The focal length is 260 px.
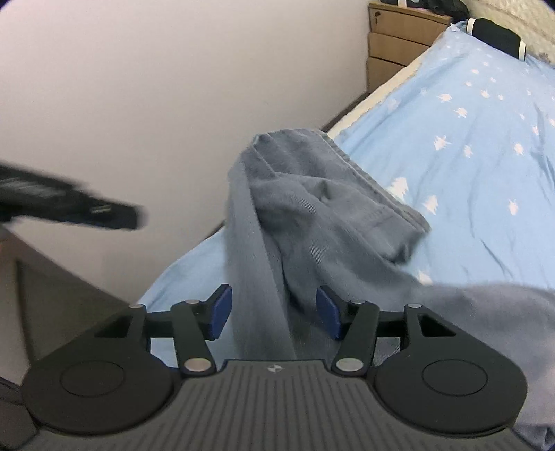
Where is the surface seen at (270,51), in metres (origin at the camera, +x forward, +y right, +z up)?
(0.683, -0.024, 0.568)

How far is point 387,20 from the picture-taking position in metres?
0.817

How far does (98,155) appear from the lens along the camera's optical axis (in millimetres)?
499

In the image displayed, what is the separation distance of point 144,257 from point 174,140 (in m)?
0.402

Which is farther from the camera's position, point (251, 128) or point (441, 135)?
point (251, 128)

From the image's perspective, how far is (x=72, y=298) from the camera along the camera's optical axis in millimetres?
976

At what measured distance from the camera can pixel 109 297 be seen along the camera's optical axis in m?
0.739

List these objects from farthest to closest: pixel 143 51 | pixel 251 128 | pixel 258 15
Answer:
pixel 251 128 > pixel 258 15 > pixel 143 51

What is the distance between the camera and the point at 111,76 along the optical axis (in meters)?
0.410

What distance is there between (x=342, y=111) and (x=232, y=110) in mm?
673

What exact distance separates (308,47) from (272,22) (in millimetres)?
210

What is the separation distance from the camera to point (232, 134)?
30.98 inches

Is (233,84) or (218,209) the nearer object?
(233,84)

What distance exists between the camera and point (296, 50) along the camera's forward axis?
29.58 inches

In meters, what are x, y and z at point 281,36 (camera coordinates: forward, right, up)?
(0.671, 0.010, 0.627)

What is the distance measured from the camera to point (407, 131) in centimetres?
37.9

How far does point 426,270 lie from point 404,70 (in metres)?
0.586

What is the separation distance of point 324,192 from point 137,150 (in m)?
0.562

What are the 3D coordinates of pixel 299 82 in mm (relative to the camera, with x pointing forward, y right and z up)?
(857, 82, 551)

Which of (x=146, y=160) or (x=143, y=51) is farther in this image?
(x=146, y=160)

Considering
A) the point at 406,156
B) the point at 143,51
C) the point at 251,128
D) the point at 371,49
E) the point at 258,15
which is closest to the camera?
the point at 406,156

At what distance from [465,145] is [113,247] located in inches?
35.80

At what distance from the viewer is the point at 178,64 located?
0.516 meters
